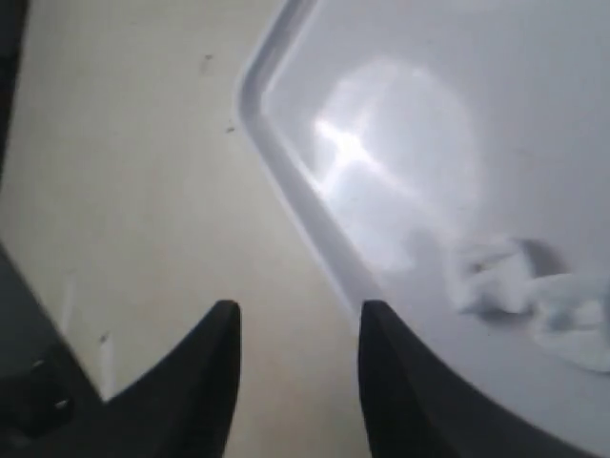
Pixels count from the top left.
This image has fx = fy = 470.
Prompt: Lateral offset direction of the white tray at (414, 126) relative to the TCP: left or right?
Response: right

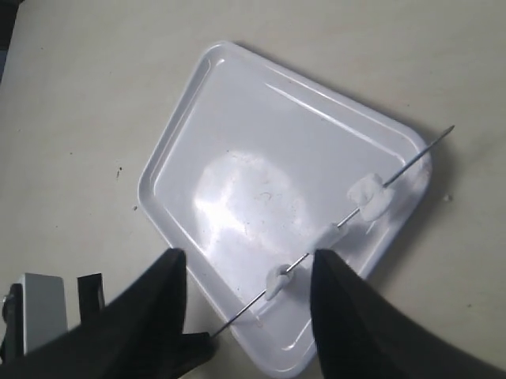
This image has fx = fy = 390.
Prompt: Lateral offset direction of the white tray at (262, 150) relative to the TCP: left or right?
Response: right

